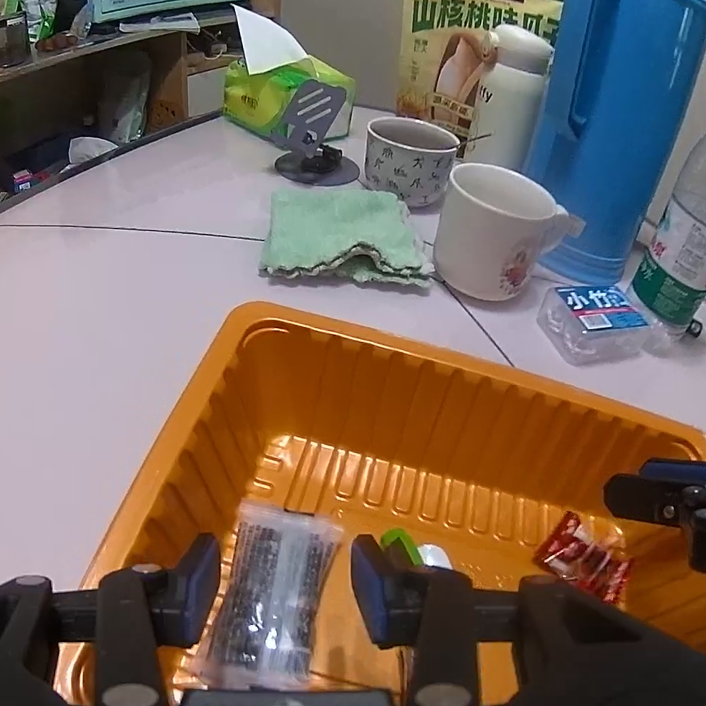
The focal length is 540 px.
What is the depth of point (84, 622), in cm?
9.1
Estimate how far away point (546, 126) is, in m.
0.370
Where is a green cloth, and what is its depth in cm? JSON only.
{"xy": [342, 239], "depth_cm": 38.4}
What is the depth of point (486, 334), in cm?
36.9
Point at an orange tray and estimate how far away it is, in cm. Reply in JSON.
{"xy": [446, 393], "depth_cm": 25.7}
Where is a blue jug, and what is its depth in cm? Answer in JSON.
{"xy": [618, 120], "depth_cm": 31.2}
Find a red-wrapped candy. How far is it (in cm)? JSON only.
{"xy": [583, 557], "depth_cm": 23.9}
